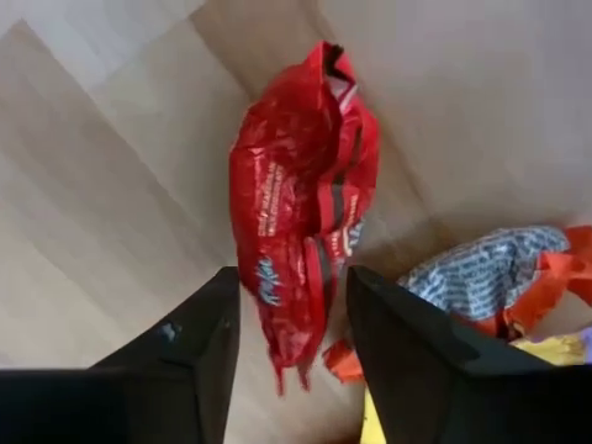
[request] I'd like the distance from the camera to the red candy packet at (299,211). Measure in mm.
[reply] about 87 millimetres
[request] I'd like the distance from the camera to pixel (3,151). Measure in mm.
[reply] about 99 millimetres
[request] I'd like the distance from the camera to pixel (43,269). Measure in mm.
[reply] about 116 millimetres
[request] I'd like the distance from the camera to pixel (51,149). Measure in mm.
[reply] about 99 millimetres
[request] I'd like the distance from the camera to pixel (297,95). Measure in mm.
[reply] about 80 millimetres
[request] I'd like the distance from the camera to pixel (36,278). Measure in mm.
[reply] about 117 millimetres
